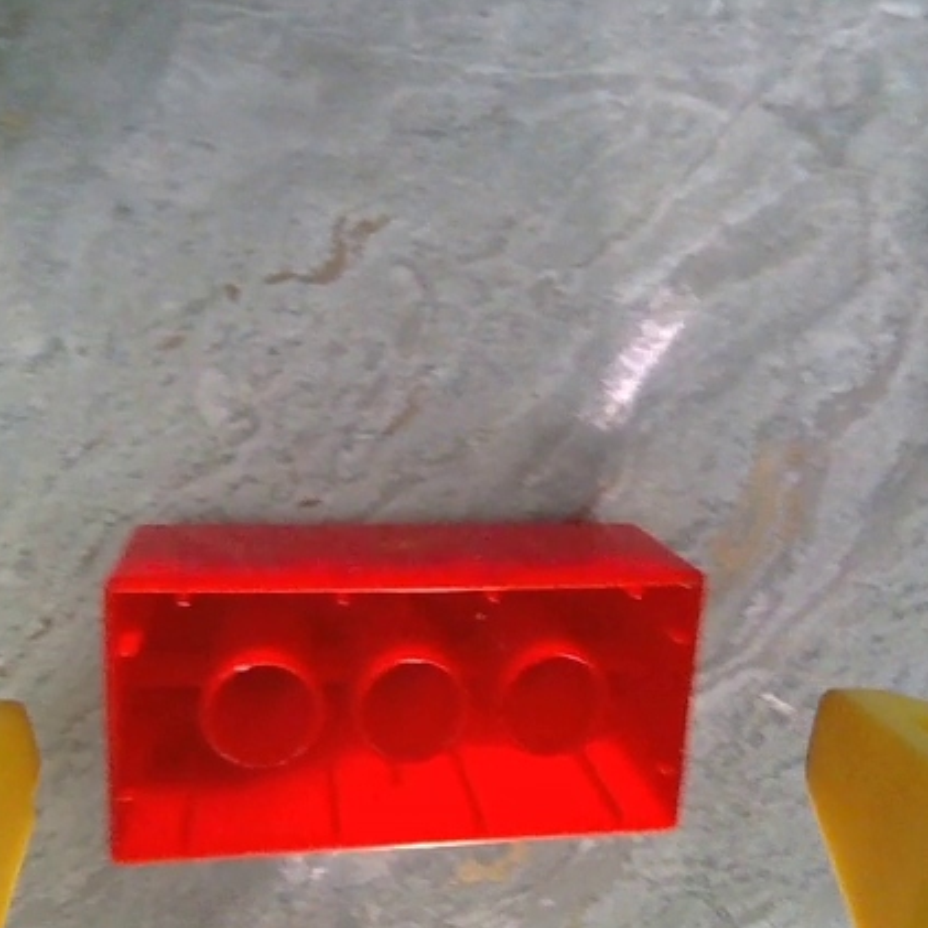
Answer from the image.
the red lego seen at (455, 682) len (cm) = 7
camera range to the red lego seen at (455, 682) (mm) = 95
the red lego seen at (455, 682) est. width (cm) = 4
